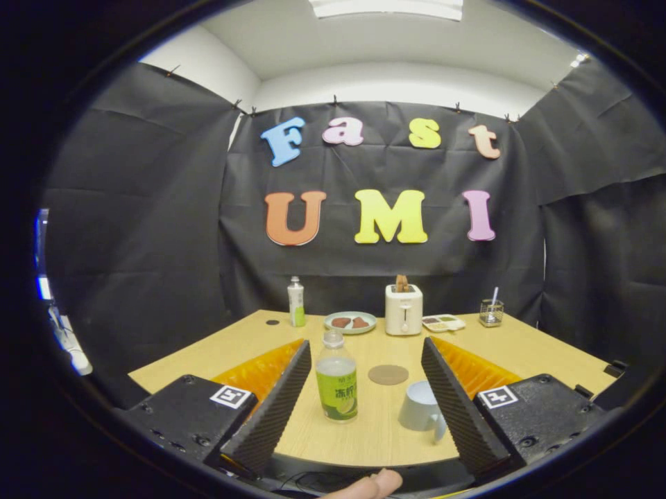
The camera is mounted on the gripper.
Give me the depth of the counter at (x=544, y=350).
(A) 0.332 metres
(B) 0.659 metres
(C) 1.310 metres
(D) 0.167 metres
Answer: (A) 0.332 metres
Could you figure out which of the point at (x=232, y=377) and the point at (x=316, y=301) is farther away?
(A) the point at (x=232, y=377)
(B) the point at (x=316, y=301)
Answer: (B) the point at (x=316, y=301)
How far is the point at (x=396, y=294) from me, looking through this camera?
(A) 1.266 metres
(B) 0.371 metres
(C) 2.338 metres
(D) 0.686 metres
Answer: (D) 0.686 metres
